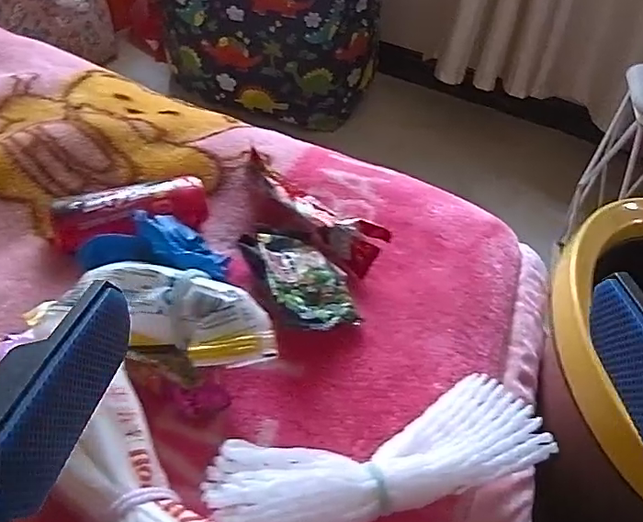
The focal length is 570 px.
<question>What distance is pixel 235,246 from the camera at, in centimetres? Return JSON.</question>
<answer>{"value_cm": 33.4}</answer>
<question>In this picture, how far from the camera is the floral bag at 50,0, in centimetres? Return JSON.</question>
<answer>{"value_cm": 112.6}</answer>
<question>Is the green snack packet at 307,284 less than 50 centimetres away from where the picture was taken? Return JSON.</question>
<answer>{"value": true}</answer>
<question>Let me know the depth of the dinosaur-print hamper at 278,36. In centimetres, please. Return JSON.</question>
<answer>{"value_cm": 110.6}</answer>
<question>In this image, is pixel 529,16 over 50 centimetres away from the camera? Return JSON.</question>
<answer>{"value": true}</answer>
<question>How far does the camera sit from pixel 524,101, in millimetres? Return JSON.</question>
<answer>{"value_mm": 1423}</answer>
